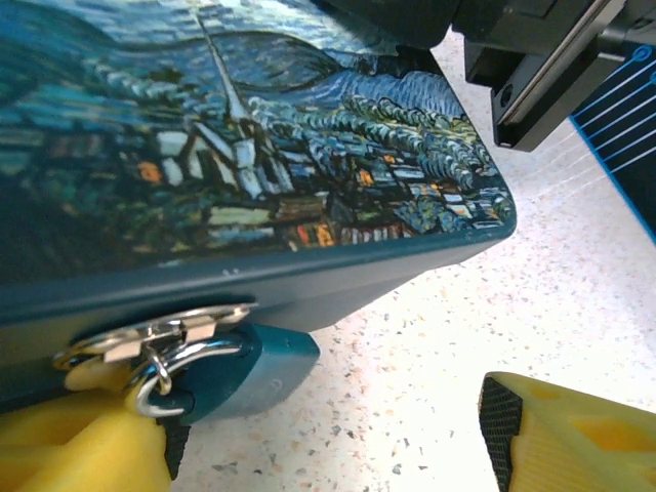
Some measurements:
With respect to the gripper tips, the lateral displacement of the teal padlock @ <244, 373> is 0.7 in to the left.
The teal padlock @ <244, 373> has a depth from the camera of 2.9 in.
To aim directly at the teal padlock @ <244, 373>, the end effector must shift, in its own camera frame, up.
